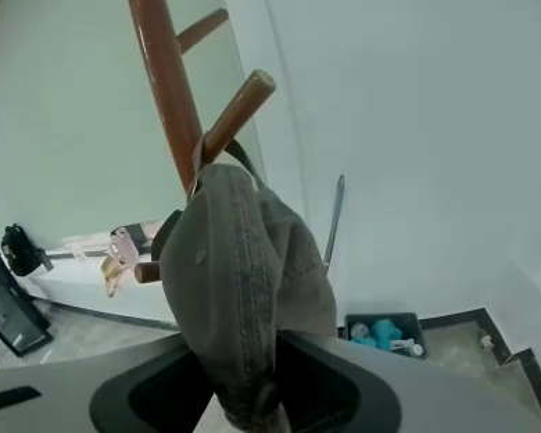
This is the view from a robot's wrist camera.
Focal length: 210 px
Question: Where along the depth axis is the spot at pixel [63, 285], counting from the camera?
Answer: Depth: 185.2 centimetres.

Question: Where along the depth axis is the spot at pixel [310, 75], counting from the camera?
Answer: Depth: 44.1 centimetres.

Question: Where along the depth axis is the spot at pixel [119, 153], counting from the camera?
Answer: Depth: 75.8 centimetres.

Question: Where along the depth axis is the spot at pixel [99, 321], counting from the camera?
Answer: Depth: 178.5 centimetres.

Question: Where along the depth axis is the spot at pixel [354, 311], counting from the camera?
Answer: Depth: 82.7 centimetres.

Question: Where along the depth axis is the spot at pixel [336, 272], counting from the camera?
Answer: Depth: 72.7 centimetres.

